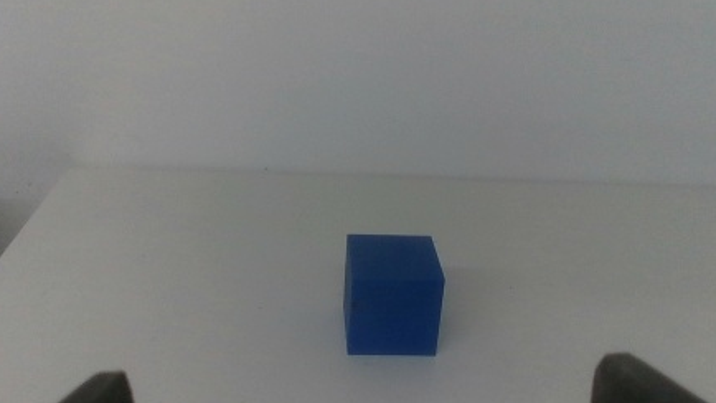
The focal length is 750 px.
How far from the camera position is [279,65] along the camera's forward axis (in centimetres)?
59.1

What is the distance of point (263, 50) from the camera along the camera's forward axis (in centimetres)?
58.5

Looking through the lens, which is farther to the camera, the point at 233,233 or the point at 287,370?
the point at 233,233

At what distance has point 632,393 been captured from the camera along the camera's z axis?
10.3 cm

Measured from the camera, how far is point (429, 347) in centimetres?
41.0

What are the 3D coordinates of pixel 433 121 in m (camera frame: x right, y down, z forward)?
(0.062, -0.066, 0.616)

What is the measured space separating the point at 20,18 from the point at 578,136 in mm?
450

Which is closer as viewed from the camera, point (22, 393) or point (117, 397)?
point (117, 397)

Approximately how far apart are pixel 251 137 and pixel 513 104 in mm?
216

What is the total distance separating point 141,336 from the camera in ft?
1.360

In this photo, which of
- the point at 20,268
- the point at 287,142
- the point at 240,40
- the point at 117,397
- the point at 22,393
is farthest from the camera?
the point at 287,142

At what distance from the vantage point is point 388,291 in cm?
38.8

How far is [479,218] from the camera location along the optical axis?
57.5 cm

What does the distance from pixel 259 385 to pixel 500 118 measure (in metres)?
0.331

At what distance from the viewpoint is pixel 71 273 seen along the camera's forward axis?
47.0cm

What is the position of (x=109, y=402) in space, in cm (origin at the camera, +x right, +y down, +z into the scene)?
(-3.5, 2.8, 10.4)

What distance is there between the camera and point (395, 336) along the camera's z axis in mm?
404

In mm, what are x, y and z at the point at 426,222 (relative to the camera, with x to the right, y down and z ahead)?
(52, 16, 567)

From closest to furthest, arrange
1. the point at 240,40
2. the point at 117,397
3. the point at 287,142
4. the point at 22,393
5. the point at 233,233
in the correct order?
the point at 117,397 → the point at 22,393 → the point at 233,233 → the point at 240,40 → the point at 287,142

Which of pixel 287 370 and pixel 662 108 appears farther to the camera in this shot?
pixel 662 108

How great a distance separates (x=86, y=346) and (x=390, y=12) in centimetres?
33.1

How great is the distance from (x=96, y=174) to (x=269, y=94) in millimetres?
159

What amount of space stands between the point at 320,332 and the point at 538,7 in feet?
1.030
